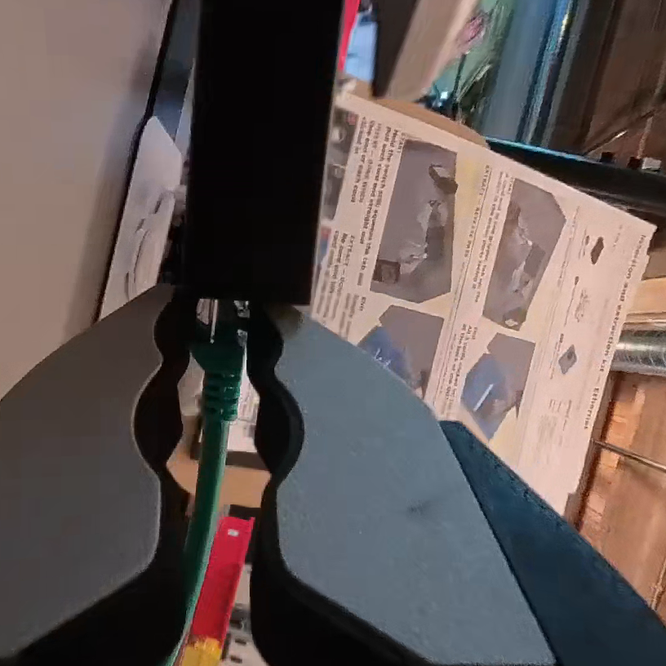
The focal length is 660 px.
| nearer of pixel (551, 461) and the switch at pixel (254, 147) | switch at pixel (254, 147) |
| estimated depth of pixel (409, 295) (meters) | 0.561 |
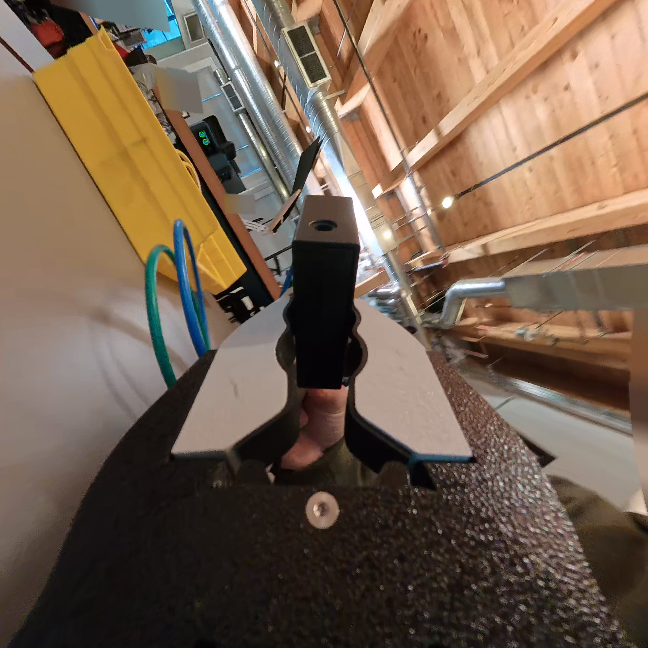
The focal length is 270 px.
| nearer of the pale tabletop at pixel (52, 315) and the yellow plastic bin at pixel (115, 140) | pale tabletop |
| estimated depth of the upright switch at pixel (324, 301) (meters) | 0.110 |
